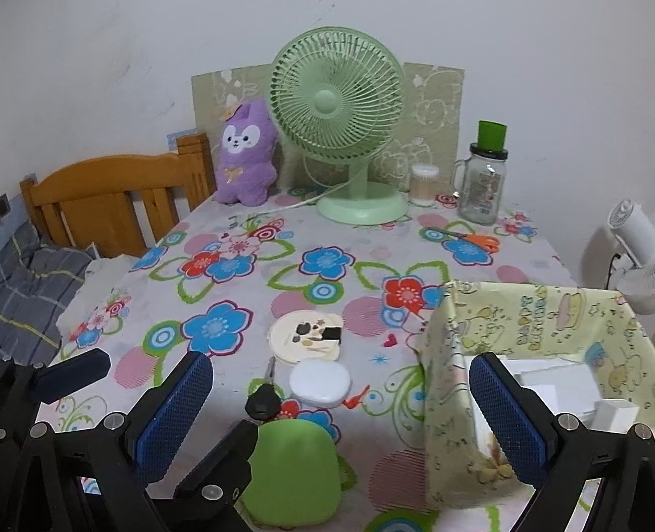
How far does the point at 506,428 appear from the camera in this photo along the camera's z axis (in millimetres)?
73

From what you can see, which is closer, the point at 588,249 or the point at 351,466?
the point at 351,466

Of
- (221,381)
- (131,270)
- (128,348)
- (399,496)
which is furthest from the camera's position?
(131,270)

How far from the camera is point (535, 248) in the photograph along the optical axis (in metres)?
0.450

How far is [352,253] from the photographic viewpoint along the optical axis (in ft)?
1.489

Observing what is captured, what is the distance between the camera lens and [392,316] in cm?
34.3

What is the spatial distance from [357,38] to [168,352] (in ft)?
1.491

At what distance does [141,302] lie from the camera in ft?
1.219

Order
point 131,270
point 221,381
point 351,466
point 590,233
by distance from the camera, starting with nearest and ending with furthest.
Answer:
point 351,466 < point 221,381 < point 131,270 < point 590,233

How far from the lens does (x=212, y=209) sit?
61.2cm

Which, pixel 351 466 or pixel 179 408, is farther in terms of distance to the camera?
pixel 351 466

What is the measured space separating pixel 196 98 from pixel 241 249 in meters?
0.424

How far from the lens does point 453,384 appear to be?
0.159 meters

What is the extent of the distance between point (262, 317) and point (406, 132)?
1.585 ft

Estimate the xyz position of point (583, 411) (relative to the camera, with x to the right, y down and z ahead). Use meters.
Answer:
(0.212, 0.122, 0.172)

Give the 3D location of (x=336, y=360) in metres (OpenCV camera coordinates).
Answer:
(0.008, 0.093, 0.295)

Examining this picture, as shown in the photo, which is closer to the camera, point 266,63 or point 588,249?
point 266,63

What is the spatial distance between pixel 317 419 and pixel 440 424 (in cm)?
11.3

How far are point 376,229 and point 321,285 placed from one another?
16.9cm

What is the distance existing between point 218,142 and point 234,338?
52.7 cm

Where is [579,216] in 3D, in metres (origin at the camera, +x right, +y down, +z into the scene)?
(0.653, -0.131, 0.605)

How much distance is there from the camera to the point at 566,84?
1.456 feet

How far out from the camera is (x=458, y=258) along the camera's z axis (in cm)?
43.4
